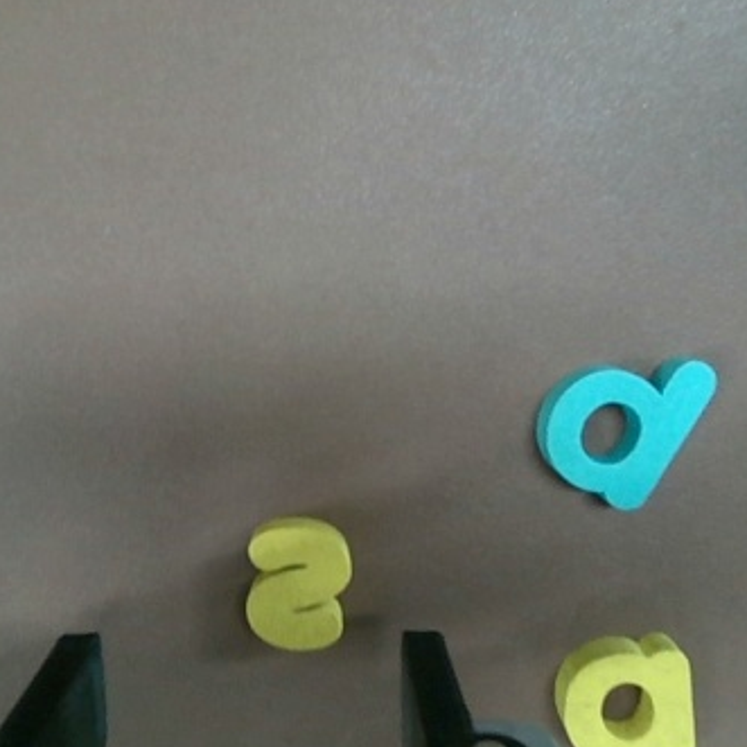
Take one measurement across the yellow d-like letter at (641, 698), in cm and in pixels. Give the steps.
Actual span ≈ 2.6 cm
Edge pixels: (559, 707), (691, 693)
Span in the image = √((691 - 559)² + (707 - 693)²) = 133 px
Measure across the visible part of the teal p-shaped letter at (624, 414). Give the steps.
Actual span ≈ 2.5 cm
Edge pixels: (567, 378), (677, 448)
Span in the image = √((677 - 567)² + (448 - 378)²) = 130 px
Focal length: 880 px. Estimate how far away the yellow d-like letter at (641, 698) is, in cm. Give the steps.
Depth = focal length × actual span / span in the image = 880 × 2.6 / 133 = 17.2 cm
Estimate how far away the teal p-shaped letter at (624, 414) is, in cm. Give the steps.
Depth = focal length × actual span / span in the image = 880 × 2.5 / 130 = 16.9 cm
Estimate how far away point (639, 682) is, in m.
0.170
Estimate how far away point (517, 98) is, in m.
0.165
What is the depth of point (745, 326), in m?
0.168
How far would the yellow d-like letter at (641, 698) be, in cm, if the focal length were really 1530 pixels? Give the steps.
Depth = focal length × actual span / span in the image = 1530 × 2.6 / 133 = 29.9 cm
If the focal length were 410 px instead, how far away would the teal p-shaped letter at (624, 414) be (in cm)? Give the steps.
Depth = focal length × actual span / span in the image = 410 × 2.5 / 130 = 7.9 cm
